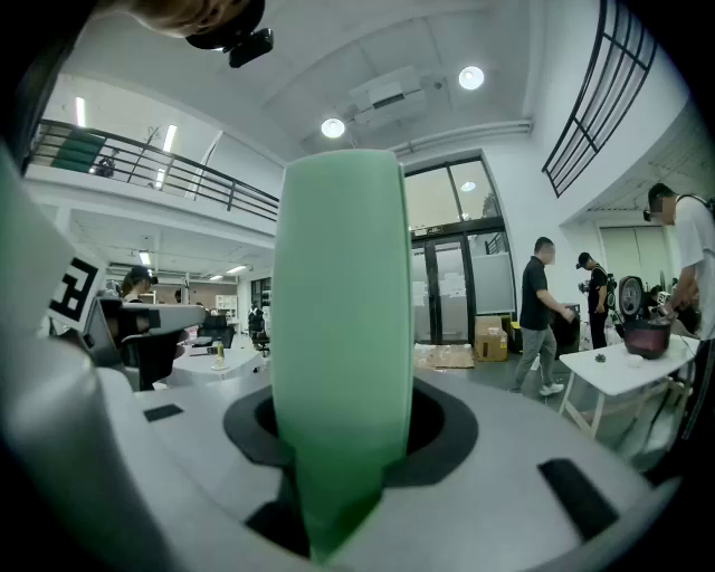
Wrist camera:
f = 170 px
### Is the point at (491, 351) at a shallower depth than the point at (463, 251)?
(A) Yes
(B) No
A

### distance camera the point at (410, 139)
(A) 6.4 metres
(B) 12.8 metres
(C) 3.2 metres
C

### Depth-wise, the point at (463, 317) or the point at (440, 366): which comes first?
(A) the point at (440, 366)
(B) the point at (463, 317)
A

